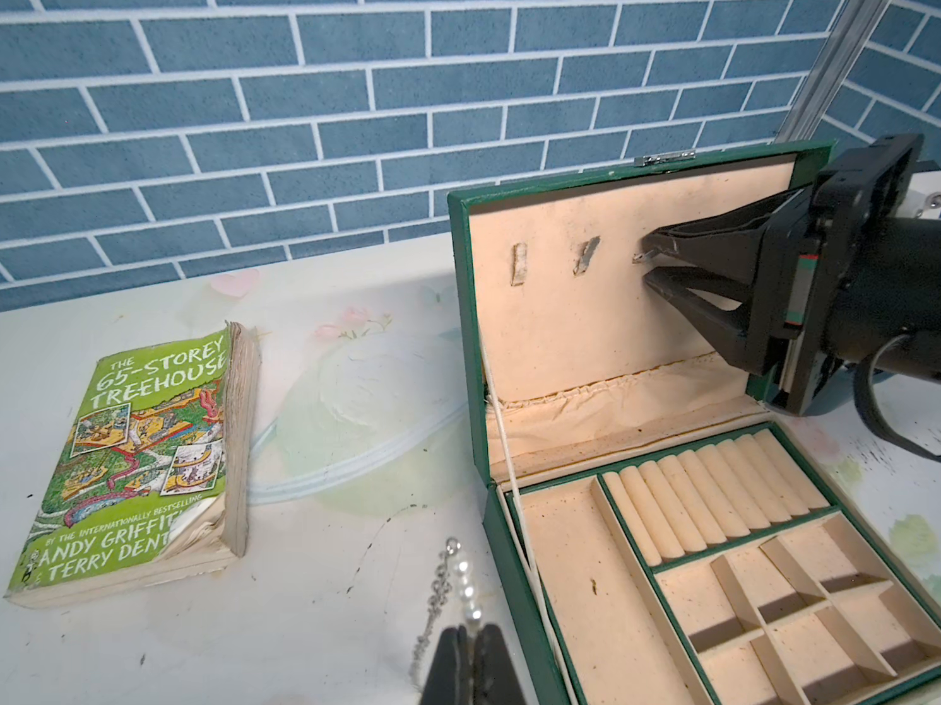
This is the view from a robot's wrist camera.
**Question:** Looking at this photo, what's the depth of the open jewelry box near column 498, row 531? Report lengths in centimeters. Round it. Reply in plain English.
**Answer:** The open jewelry box near column 498, row 531 sits 27cm from the camera.

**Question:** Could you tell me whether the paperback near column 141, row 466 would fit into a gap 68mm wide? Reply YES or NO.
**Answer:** NO.

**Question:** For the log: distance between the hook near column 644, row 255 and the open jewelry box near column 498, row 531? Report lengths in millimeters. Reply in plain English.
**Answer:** The 3D distance between the hook near column 644, row 255 and the open jewelry box near column 498, row 531 comes to 178mm.

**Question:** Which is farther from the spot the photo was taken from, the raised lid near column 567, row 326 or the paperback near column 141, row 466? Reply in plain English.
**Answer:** Ranking the raised lid near column 567, row 326 and the paperback near column 141, row 466 by depth, the farther comes out as the paperback.

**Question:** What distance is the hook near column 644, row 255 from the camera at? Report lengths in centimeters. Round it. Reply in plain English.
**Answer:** The camera is separated from the hook near column 644, row 255 by 24cm.

